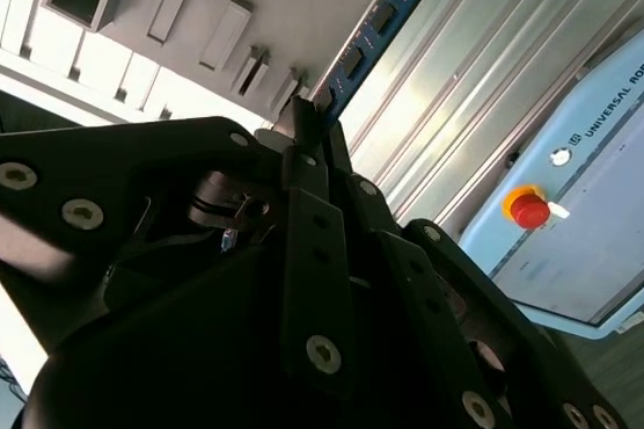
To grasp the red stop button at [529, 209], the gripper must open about three centimetres.
